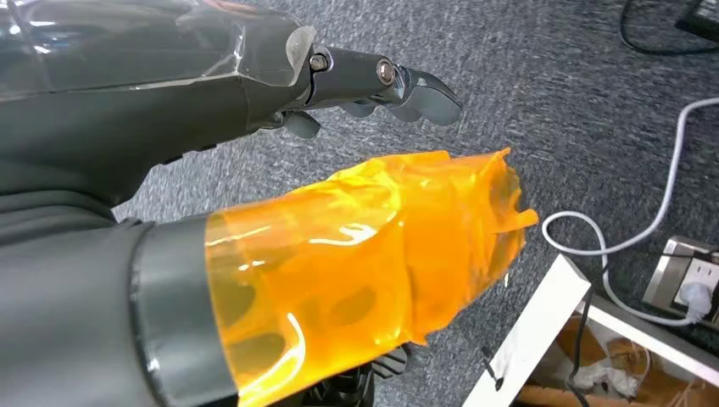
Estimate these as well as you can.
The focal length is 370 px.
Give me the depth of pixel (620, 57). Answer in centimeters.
around 54.5 centimeters
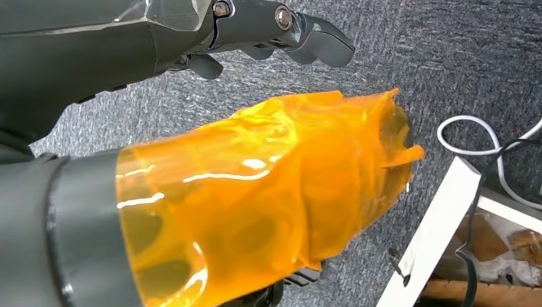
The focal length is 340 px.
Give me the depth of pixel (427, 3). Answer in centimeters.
around 58.2 centimeters
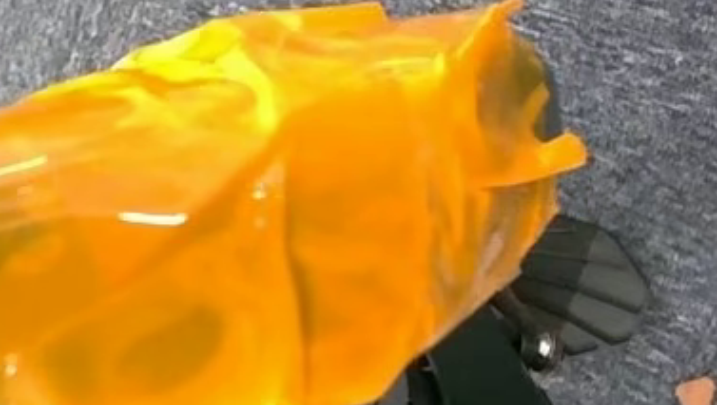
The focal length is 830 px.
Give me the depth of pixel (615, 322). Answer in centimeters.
around 62.6 centimeters
